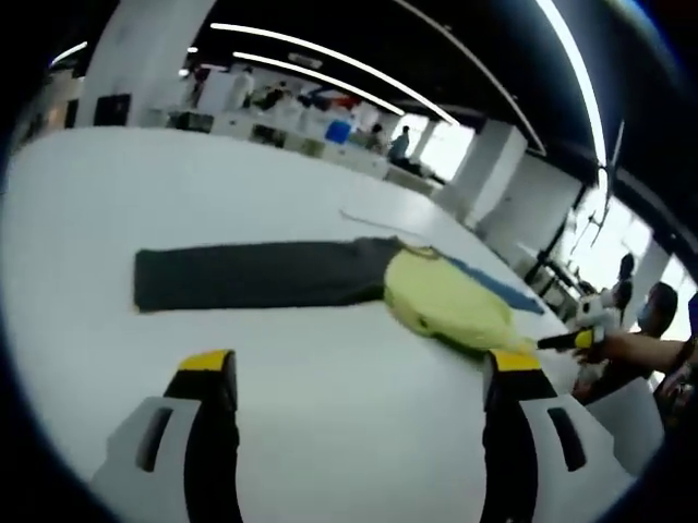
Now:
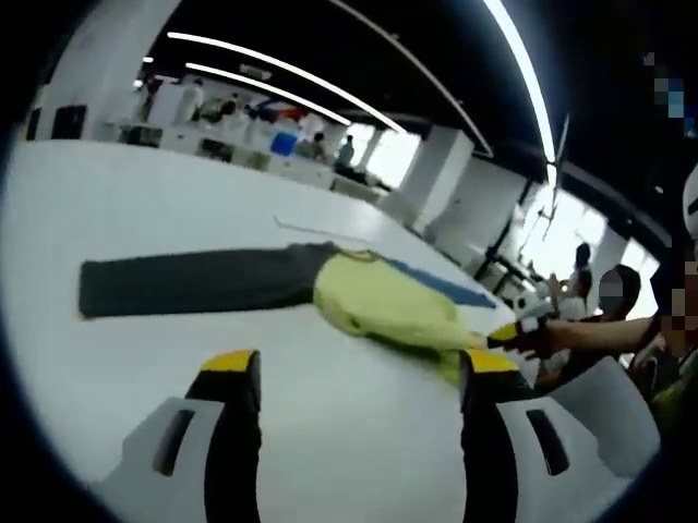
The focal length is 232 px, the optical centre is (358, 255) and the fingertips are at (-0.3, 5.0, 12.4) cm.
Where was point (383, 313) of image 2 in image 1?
[445, 313]
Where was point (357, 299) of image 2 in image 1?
[423, 297]
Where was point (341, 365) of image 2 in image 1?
[404, 363]
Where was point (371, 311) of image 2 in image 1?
[436, 311]
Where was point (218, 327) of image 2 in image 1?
[286, 323]
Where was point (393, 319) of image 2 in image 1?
[455, 321]
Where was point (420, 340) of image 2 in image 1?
[481, 344]
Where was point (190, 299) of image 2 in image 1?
[255, 293]
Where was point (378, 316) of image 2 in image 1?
[443, 317]
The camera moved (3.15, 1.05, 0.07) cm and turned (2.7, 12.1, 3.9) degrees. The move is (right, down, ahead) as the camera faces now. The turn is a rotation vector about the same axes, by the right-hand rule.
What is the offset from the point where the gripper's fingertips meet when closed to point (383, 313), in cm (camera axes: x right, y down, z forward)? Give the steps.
In image 1: (445, 313)
Lens distortion: too large to triangulate
Depth by eye: about 32.5 cm
Right of the camera = (x - centre x) * depth / focal length = (383 - 358) * 32.5 / 232 = 3.5 cm
Down from the camera = (y - centre y) * depth / focal length = (313 - 255) * 32.5 / 232 = 8.1 cm
Offset = (right, down, depth) - fingertips = (3.5, 8.1, 32.5) - (-0.3, 5.0, 12.4) = (3.8, 3.1, 20.1) cm
Would the fingertips close on that exact spot? no
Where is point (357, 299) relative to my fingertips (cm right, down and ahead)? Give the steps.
In image 1: (423, 297)
Lens distortion: too large to triangulate
Depth by eye: about 33.8 cm
Right of the camera = (x - centre x) * depth / focal length = (357 - 358) * 33.8 / 232 = -0.1 cm
Down from the camera = (y - centre y) * depth / focal length = (299 - 255) * 33.8 / 232 = 6.4 cm
Offset = (right, down, depth) - fingertips = (-0.1, 6.4, 33.8) - (-0.3, 5.0, 12.4) = (0.2, 1.4, 21.4) cm
Would the fingertips close on that exact spot? no
